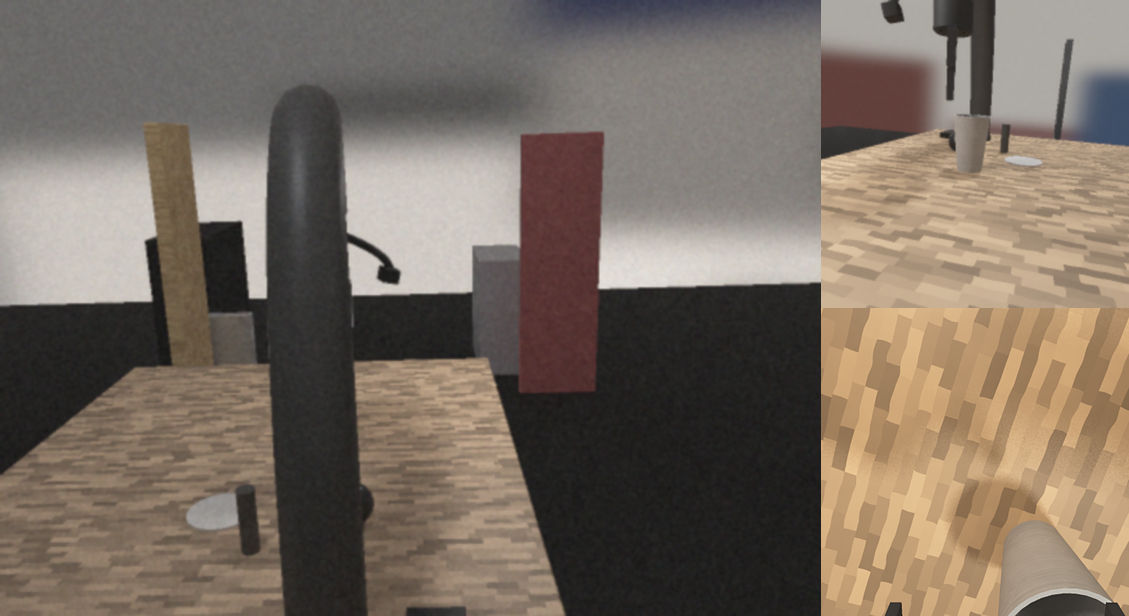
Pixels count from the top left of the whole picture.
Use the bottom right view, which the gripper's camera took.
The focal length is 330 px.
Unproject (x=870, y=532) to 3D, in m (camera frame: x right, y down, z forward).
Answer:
(-0.091, 0.061, 0.294)

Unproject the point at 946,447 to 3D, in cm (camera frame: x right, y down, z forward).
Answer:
(-2.3, -1.2, 27.4)

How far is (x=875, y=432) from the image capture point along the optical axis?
0.273 m

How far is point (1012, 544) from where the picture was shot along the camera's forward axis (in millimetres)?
260

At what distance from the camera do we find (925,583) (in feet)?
0.998

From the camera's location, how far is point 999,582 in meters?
0.303

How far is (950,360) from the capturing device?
0.848 ft

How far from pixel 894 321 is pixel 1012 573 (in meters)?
0.201

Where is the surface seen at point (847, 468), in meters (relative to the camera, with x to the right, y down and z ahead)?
(-0.106, 0.005, 0.280)

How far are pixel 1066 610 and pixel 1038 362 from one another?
0.188m

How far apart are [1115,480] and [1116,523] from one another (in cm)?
4.0

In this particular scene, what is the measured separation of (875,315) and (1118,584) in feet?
1.002

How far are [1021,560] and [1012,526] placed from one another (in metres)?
0.069

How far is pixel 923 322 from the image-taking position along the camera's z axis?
25.3 centimetres

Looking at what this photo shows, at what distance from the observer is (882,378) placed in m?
0.263

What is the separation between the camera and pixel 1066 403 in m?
0.264

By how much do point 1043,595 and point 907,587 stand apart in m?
0.169

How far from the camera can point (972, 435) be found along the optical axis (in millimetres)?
272
